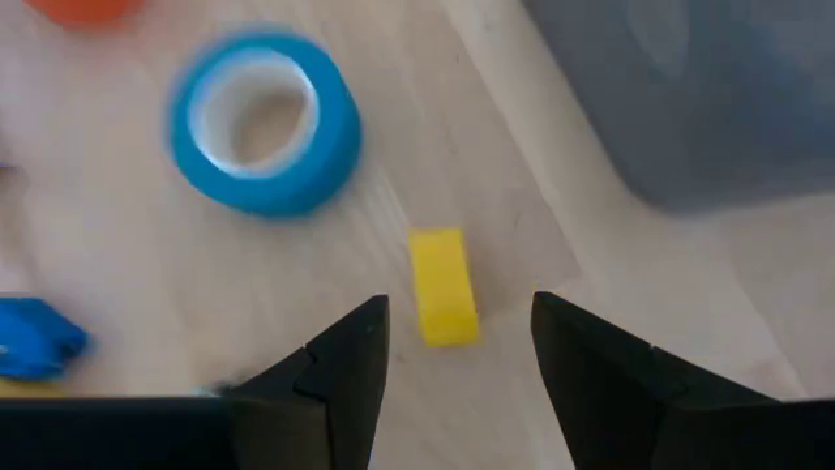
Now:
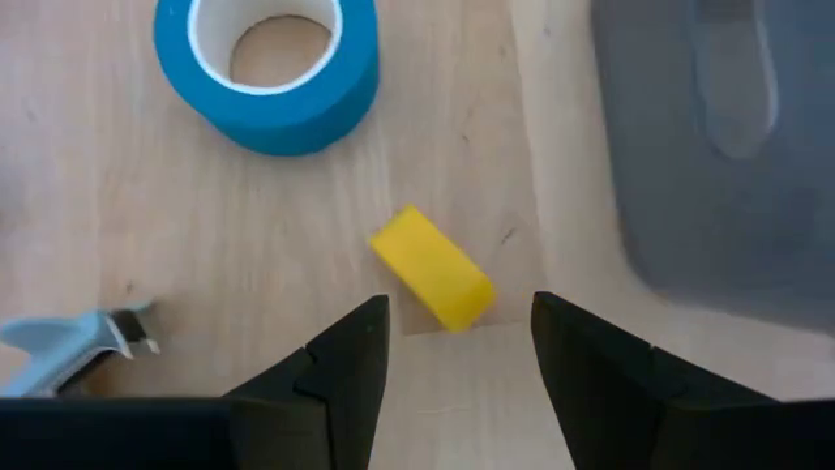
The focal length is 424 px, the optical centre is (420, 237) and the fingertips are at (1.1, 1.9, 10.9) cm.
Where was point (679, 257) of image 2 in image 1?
[679, 173]
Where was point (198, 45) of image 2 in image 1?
[208, 150]
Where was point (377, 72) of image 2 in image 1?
[357, 117]
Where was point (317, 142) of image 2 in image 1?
[326, 192]
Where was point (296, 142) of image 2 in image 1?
[309, 198]
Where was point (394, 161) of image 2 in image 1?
[399, 188]
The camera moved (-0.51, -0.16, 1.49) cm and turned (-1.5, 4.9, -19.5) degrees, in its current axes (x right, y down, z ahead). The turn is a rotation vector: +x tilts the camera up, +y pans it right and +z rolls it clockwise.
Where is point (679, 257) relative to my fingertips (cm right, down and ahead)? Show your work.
In image 1: (679, 173)
Lens distortion: small
Corrected for the turn = (679, 173) rotated by (1.5, -4.9, 19.5) degrees = (640, 245)
Disparity in x = 640 - 679 = -39 px
Pixels from centre = 640 - 420 = 220 px
Depth = (focal length * move right - pixels from centre * move ahead) / disparity = (424 * (-0.51) - 220 * 1.49) / (-39) = (-216.24 - 327.8) / (-39) = -544.04 / (-39) = 13.9 cm
Right of the camera = (x - centre x) * depth / focal length = (679 - 420) * 13.9 / 424 = 8.5 cm
Down from the camera = (y - centre y) * depth / focal length = (257 - 237) * 13.9 / 424 = 0.7 cm
Offset = (right, down, depth) - fingertips = (8.5, 0.7, 13.9) - (1.1, 1.9, 10.9) = (7.4, -1.2, 3.0) cm
Would the fingertips close on that exact spot? no
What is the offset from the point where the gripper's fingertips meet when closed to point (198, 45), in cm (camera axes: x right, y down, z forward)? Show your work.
In image 1: (208, 150)
Lens distortion: small, but the parallax is too slight for a reliable depth
Depth by eye: about 11.8 cm
Right of the camera = (x - centre x) * depth / focal length = (198 - 420) * 11.8 / 424 = -6.2 cm
Down from the camera = (y - centre y) * depth / focal length = (45 - 237) * 11.8 / 424 = -5.3 cm
Offset = (right, down, depth) - fingertips = (-6.2, -5.3, 11.8) - (1.1, 1.9, 10.9) = (-7.3, -7.2, 0.9) cm
Would the fingertips close on that exact spot? no
